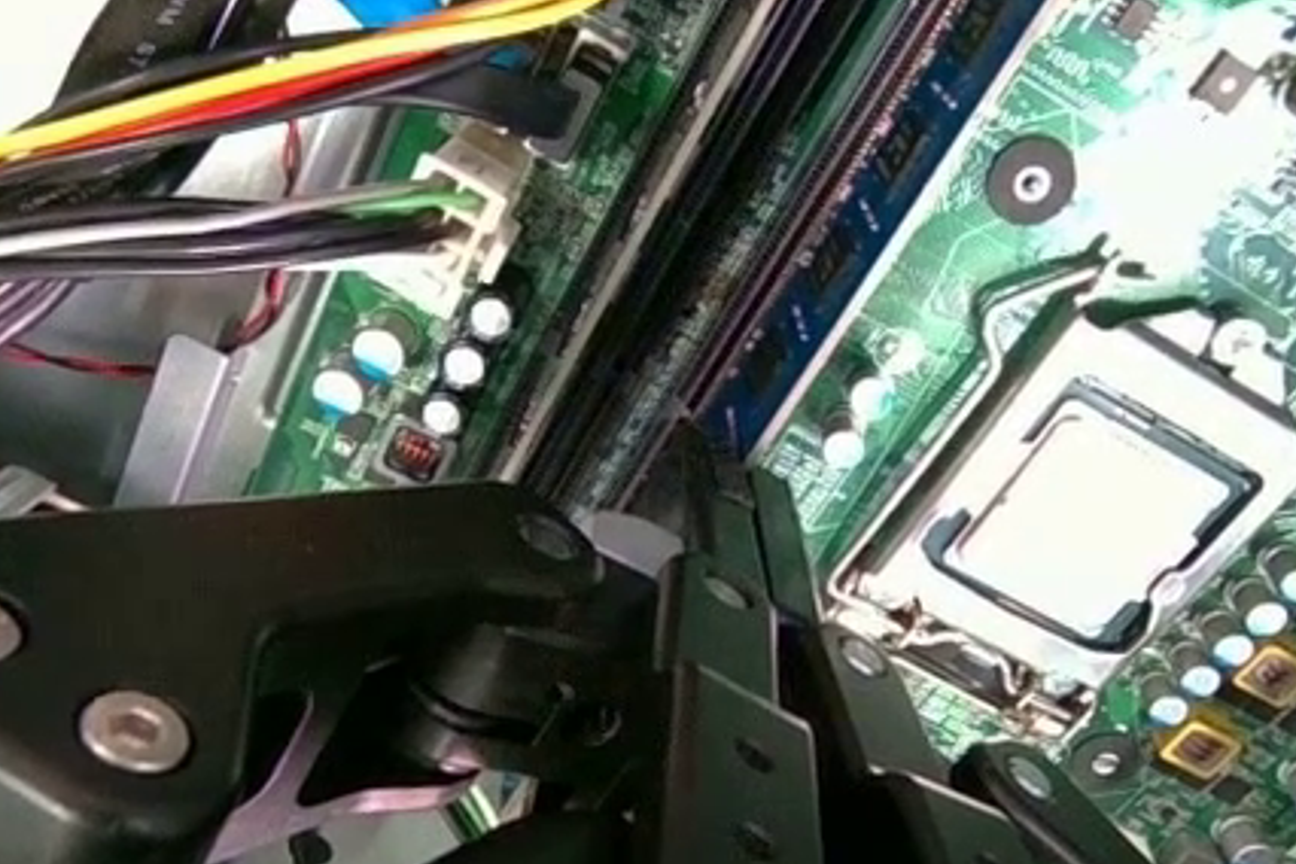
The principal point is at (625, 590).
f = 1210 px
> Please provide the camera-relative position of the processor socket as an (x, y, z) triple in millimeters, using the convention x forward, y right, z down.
(181, 73, -18)
